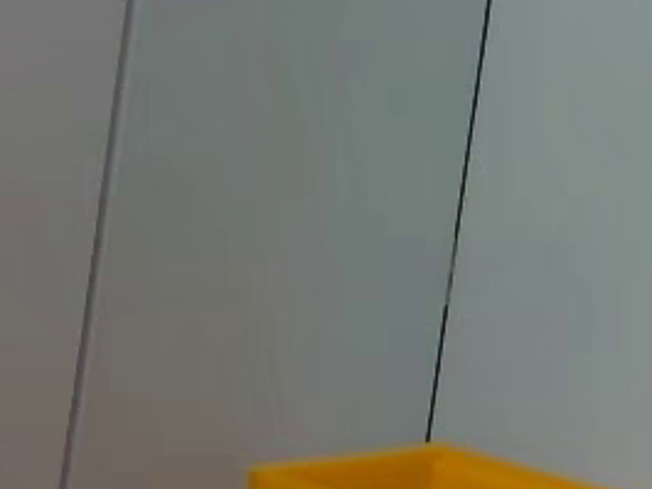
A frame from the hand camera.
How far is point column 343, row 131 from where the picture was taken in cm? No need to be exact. 80 cm.
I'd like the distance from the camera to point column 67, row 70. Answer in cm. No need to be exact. 58 cm.
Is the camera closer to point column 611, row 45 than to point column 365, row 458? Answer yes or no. No.
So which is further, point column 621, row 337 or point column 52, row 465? Point column 621, row 337.
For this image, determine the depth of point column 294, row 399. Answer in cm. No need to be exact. 79 cm.
